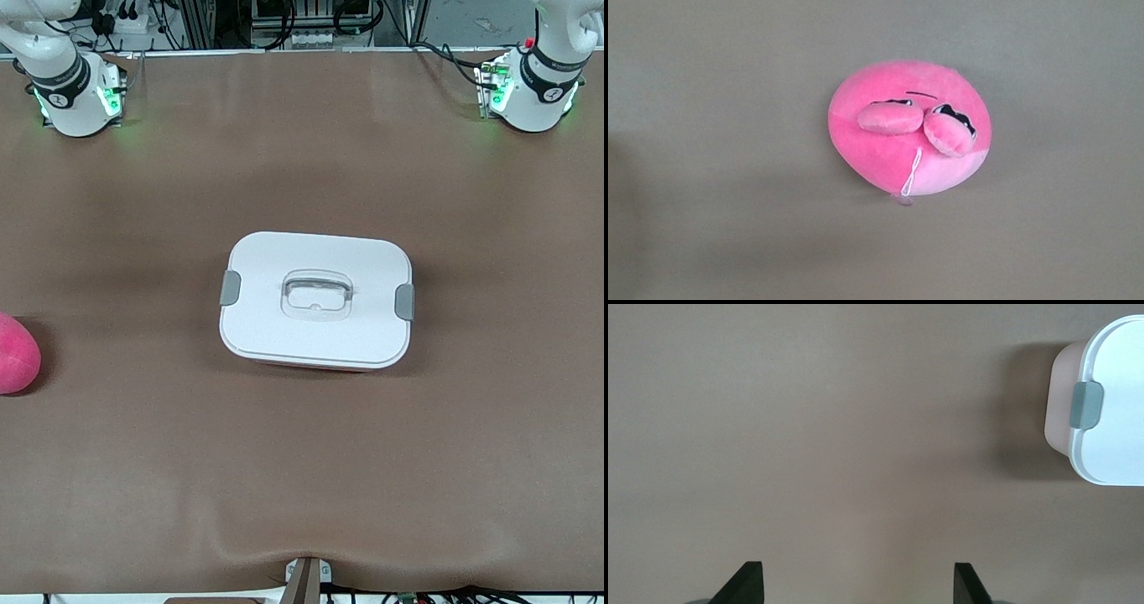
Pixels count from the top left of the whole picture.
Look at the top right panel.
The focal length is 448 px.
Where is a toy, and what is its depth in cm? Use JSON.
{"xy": [909, 127], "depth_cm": 41.7}
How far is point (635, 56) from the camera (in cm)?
58.9
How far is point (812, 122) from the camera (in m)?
0.60
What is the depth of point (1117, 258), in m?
0.62
